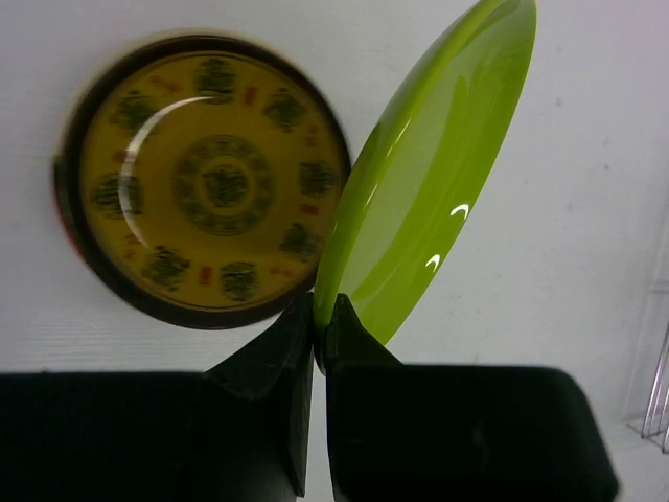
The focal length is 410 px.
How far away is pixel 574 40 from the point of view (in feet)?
1.23

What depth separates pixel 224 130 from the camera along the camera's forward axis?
0.22 m

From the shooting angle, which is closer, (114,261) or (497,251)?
(114,261)

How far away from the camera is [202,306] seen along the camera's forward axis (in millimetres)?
224

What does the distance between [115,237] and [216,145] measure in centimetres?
6.9

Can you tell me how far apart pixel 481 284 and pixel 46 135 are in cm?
33.7

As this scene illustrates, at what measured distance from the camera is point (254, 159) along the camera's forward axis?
0.23 metres

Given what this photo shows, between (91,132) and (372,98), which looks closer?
(91,132)

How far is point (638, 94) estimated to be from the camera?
0.43 m

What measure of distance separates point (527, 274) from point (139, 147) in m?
0.35

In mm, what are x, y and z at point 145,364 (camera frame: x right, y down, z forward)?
(-117, 66, 248)

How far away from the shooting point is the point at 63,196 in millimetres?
184

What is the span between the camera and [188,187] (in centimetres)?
21.5

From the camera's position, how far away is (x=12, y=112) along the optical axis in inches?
7.80

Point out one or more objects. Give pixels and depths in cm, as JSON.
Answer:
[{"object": "green plate", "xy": [429, 188], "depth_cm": 19.1}, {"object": "yellow patterned plate", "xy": [210, 183], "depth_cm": 21.9}]

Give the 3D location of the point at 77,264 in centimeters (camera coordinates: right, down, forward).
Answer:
(-14.2, 0.4, 22.2)

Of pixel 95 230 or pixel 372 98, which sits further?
pixel 372 98

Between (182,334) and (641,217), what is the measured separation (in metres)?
0.52
